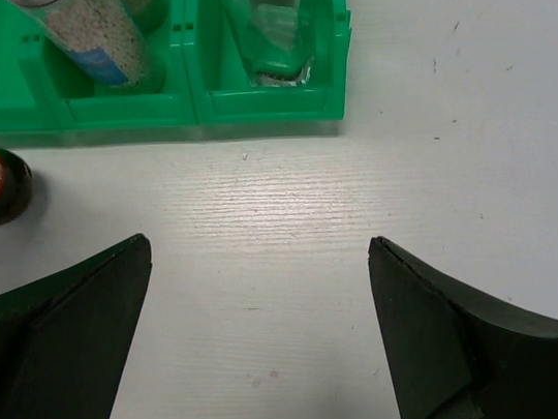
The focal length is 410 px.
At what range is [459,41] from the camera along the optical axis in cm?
35.9

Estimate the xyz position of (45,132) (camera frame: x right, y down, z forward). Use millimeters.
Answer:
(-204, -67, 349)

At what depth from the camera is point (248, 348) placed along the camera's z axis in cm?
32.4

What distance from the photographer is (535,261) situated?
31.7 cm

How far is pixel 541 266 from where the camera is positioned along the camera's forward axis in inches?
12.45

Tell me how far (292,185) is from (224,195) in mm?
59

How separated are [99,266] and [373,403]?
266 mm

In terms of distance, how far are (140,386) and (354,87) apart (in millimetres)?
310

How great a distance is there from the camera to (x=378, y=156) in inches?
13.59

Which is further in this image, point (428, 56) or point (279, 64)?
point (428, 56)

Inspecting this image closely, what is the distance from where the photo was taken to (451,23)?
0.364 m

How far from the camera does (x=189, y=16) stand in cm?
29.8

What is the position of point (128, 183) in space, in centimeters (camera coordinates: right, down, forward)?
(-13.5, -2.3, 36.0)

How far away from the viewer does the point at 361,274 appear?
1.074 feet

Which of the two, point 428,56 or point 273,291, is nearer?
point 273,291

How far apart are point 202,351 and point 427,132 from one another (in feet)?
0.857

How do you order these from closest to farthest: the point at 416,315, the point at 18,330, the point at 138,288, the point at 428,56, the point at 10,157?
the point at 18,330 → the point at 416,315 → the point at 138,288 → the point at 10,157 → the point at 428,56

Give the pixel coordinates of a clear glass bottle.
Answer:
(267, 8)
